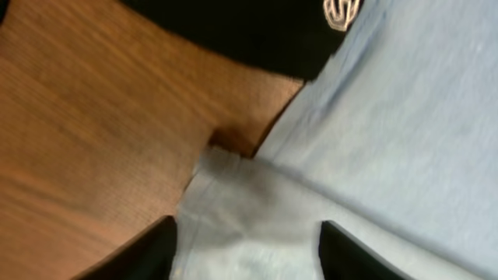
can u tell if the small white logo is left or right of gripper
The answer is right.
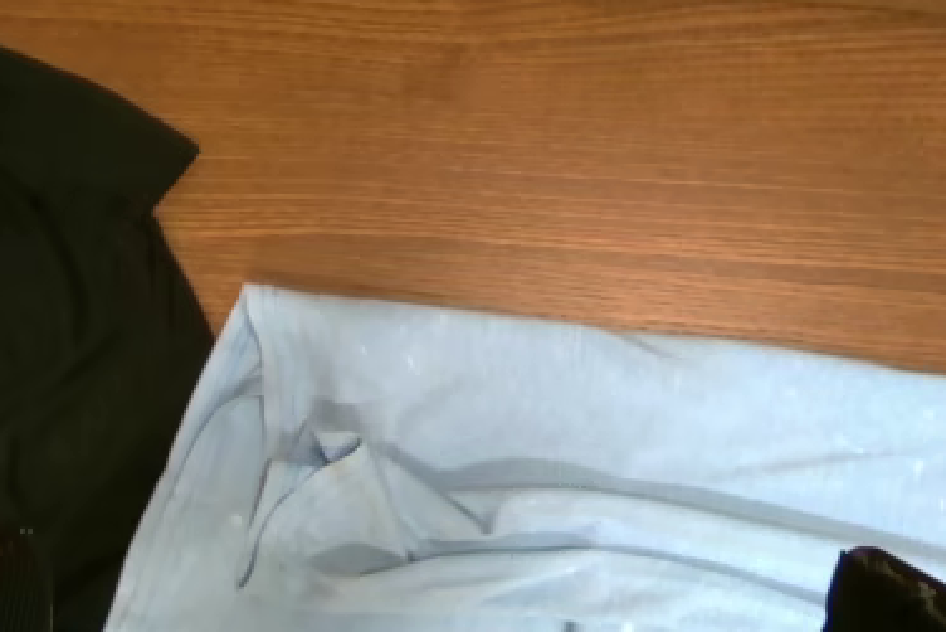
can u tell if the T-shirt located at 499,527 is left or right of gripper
The answer is right.
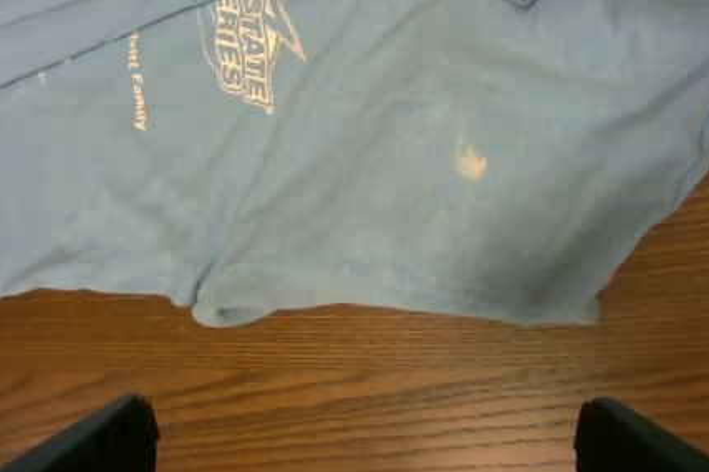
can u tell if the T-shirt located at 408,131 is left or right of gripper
The answer is right.
